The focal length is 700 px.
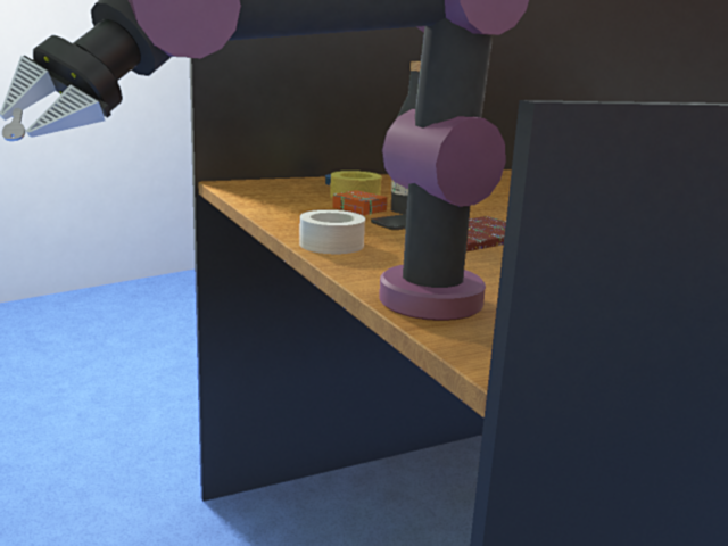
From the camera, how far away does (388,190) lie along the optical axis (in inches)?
66.43

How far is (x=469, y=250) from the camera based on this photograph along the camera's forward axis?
119.9cm

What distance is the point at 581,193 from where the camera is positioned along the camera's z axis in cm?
63.6

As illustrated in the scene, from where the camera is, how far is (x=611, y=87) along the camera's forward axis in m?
2.166

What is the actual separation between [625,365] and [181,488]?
157.5 cm

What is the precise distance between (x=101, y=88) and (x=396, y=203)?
0.868 metres

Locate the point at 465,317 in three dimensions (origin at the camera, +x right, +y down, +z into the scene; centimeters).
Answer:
(12.9, 5.7, 89.5)

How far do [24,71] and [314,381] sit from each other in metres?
1.440

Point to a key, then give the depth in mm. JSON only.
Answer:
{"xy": [14, 127], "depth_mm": 629}

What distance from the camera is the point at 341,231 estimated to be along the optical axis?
1.137 meters

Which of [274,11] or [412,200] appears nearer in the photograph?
[274,11]

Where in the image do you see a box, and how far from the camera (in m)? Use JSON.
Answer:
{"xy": [360, 203], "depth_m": 1.419}

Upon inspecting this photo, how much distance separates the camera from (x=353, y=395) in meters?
2.068

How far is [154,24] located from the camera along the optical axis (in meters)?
0.668

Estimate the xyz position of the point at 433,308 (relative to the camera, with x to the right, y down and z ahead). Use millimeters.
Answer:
(87, 44, 874)

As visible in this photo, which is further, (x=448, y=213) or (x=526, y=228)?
(x=448, y=213)

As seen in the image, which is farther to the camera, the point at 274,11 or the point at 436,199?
the point at 436,199

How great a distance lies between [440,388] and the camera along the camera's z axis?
2.214 meters

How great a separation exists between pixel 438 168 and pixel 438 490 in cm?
144.6
